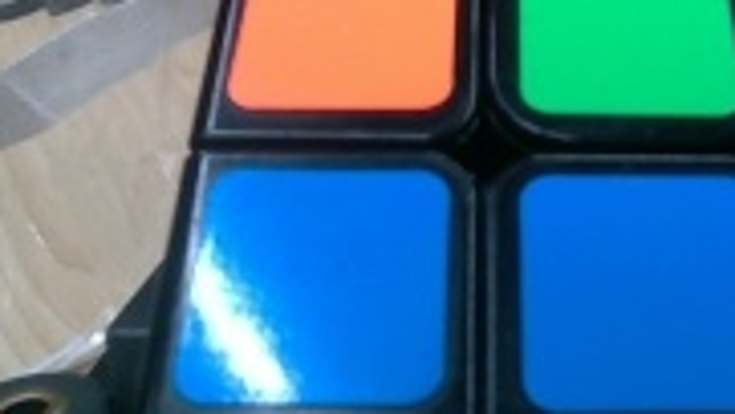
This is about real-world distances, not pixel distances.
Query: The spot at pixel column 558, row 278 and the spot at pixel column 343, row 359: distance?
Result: 0.6 inches
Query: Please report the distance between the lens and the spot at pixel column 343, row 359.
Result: 2.4 inches
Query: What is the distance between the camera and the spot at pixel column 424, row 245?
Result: 2.6 inches
